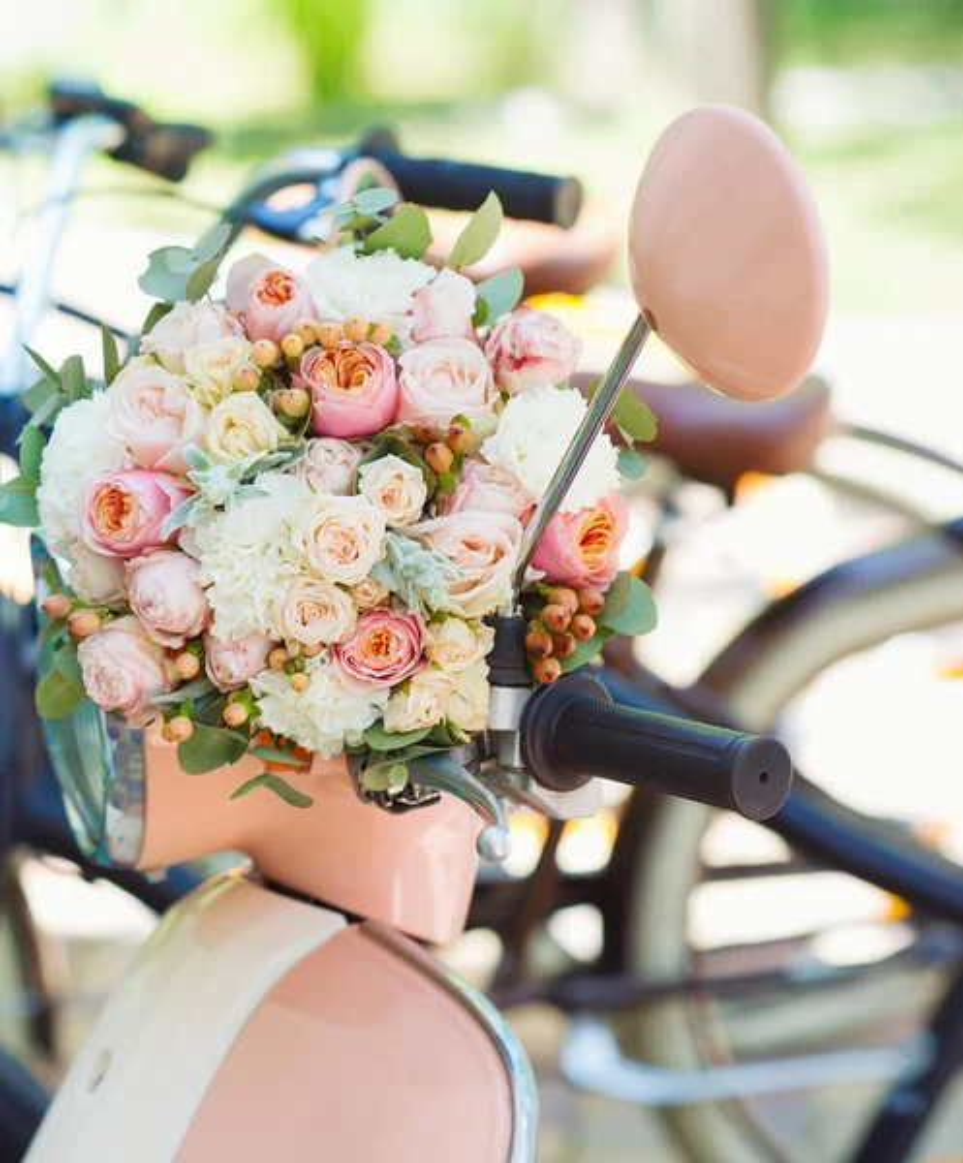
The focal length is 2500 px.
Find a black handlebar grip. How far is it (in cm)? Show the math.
Location: (650, 751)
Edge pixels: (522, 722), (789, 784)
Span in pixels = √((789 − 522)² + (784 − 722)²) = 274 px
True span ≈ 11.6 cm
Depth = focal length × true span / span in pixels = 2500 × 11.6 / 274 = 105.8 cm
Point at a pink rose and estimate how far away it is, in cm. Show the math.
Location: (128, 510)
Edge pixels: (84, 537), (177, 481)
Span in pixels = √((177 − 84)² + (537 − 481)²) = 109 px
True span ≈ 4.7 cm
Depth = focal length × true span / span in pixels = 2500 × 4.7 / 109 = 107.8 cm
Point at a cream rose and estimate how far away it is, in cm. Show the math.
Location: (475, 557)
Edge pixels: (460, 514), (493, 611)
Span in pixels = √((493 − 460)² + (611 − 514)²) = 102 px
True span ≈ 4.4 cm
Depth = focal length × true span / span in pixels = 2500 × 4.4 / 102 = 107.8 cm
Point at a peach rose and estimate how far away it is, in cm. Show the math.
Location: (155, 417)
Edge pixels: (128, 367), (185, 471)
Span in pixels = √((185 − 128)² + (471 − 367)²) = 119 px
True span ≈ 5.3 cm
Depth = focal length × true span / span in pixels = 2500 × 5.3 / 119 = 111.3 cm
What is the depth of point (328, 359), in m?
1.098
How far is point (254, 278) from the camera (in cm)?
114.6
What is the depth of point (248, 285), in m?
1.146
